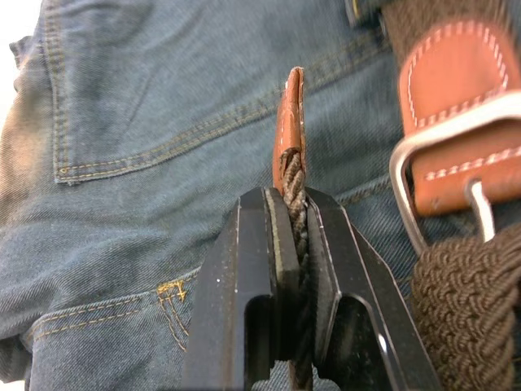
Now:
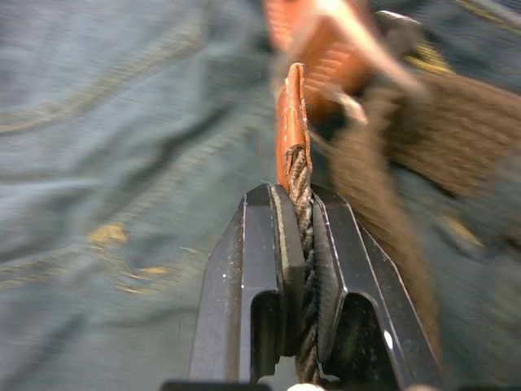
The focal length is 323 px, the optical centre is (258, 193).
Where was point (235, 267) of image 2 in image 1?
on the gripper
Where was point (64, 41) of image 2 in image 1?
[155, 95]
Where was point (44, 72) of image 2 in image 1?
[136, 123]
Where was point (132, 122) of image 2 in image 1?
[202, 183]
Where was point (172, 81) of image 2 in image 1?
[242, 146]
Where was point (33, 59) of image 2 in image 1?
[129, 110]
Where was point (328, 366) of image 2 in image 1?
on the gripper
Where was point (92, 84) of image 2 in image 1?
[173, 138]
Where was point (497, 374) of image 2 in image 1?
out of view
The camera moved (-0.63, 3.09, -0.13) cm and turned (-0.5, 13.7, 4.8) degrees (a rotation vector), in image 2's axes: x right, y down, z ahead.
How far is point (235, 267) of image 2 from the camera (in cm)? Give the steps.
Same point in image 1: it moves with the camera, so can't triangulate
Estimated depth ≈ 6.2 cm
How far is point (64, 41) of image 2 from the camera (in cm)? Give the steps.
Same point in image 1: (155, 95)
Lens distortion: small
Without the rotation = (155, 95) rotated by (0.5, -13.7, -4.8) degrees = (51, 94)
Parallax in y = 94 - 41 = 53 px
Pixels from centre = 94 - 193 = -99 px
Depth = (focal length × move down - pixels from centre × move ahead) / parallax = (323 × 3.09 - (-99) × (-0.13)) / 53 = (998.07 - 12.87) / 53 = 985.2 / 53 = 18.6 cm
